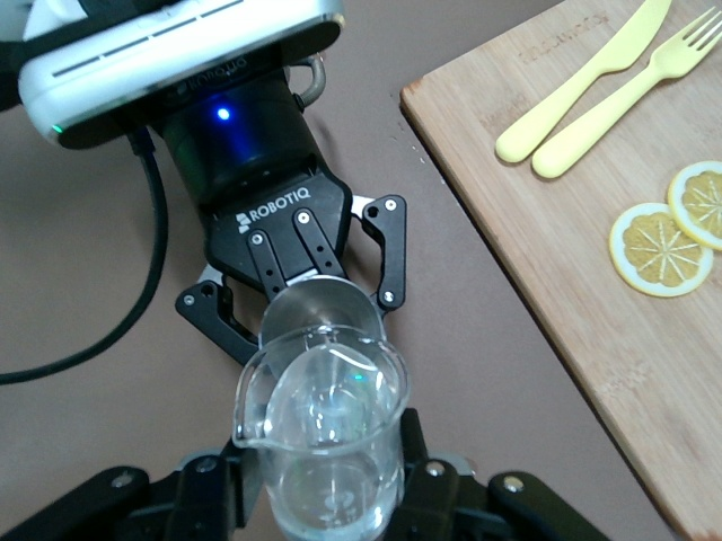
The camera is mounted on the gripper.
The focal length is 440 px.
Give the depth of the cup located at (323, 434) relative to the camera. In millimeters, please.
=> 129 millimeters
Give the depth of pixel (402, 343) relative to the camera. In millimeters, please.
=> 285 millimeters
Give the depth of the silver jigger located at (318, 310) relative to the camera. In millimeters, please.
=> 181 millimeters
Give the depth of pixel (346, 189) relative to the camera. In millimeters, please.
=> 196 millimeters
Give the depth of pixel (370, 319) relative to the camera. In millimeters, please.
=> 183 millimeters
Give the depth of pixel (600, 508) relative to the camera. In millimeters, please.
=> 253 millimeters
